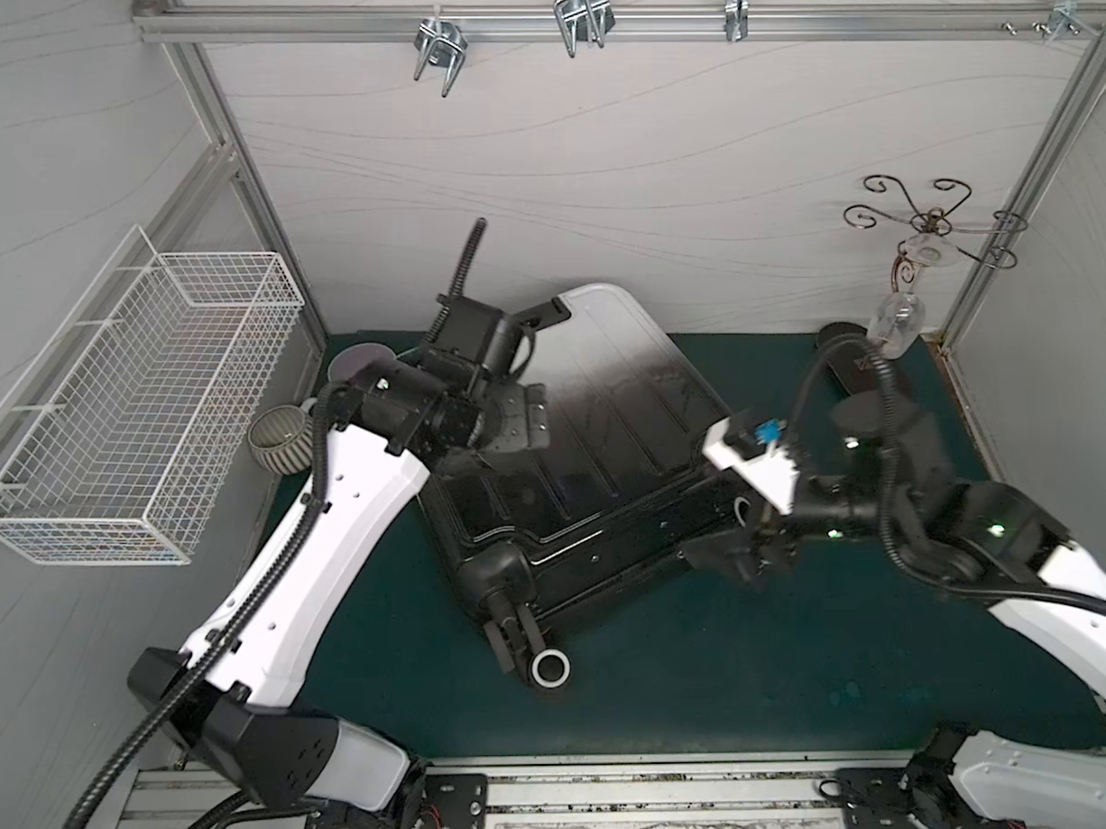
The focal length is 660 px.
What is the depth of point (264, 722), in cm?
38.3
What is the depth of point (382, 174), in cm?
102.3
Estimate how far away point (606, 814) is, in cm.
75.8
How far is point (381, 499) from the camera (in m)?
0.448
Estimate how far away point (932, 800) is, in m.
0.655
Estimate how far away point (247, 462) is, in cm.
100.6
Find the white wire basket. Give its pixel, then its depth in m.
(150, 400), 0.732 m
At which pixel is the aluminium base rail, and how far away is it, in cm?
(524, 803), 76.7 cm
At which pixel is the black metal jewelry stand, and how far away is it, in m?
(851, 358), 1.185 m
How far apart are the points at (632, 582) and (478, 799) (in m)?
0.297
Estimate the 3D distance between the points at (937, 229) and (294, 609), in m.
0.933
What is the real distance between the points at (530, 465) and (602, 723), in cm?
33.6
